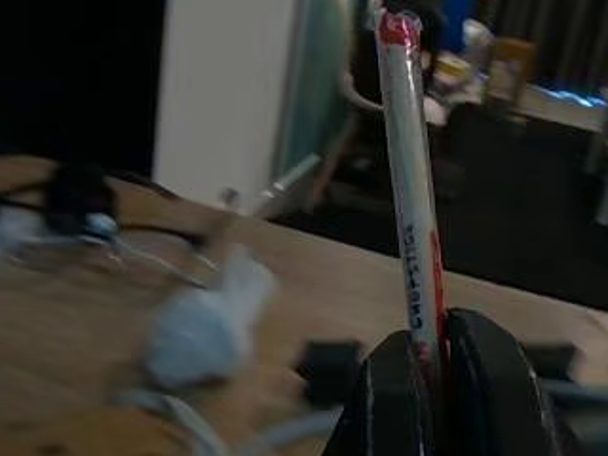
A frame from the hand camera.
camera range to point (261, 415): 0.39 metres
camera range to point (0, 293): 0.47 metres
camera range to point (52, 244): 0.53 metres
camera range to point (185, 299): 0.40 metres
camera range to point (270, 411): 0.40 metres
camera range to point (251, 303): 0.43 metres
